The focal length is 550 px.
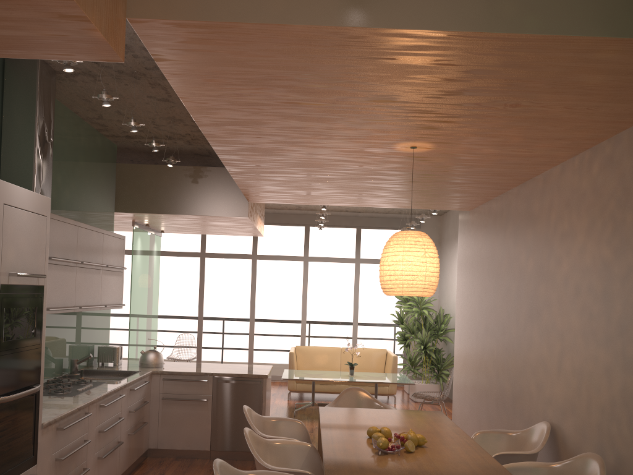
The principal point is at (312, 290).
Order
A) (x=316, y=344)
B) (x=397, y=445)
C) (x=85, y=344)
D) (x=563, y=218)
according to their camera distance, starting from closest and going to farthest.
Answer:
(x=397, y=445) < (x=563, y=218) < (x=85, y=344) < (x=316, y=344)

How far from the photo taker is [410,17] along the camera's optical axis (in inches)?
83.6

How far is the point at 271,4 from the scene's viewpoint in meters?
2.12

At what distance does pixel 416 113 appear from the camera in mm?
3086

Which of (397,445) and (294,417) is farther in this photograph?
(294,417)

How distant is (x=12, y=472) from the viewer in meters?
3.02

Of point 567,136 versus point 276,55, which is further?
point 567,136

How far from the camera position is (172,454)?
18.6 feet

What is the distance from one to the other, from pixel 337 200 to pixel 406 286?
8.56 feet

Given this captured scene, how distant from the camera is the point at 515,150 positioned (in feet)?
12.4

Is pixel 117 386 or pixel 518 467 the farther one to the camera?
pixel 117 386

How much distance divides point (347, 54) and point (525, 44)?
73 cm

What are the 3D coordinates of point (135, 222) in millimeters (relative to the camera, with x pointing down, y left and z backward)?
(-899, 2341, -7201)

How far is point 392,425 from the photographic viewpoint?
400 centimetres

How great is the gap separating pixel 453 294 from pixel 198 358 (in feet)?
16.5

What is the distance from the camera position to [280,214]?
1075cm

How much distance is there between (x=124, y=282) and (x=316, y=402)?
4660mm

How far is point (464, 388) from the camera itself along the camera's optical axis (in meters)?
6.33

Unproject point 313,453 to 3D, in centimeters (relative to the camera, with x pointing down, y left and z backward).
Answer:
(114, -1, -382)

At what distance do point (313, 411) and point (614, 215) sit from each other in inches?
222

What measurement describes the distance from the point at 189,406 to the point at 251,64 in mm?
3984

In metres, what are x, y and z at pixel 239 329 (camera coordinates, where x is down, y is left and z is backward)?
(0.78, 1.44, -10.77)

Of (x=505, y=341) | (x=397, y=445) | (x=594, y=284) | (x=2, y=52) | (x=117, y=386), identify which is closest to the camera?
(x=2, y=52)
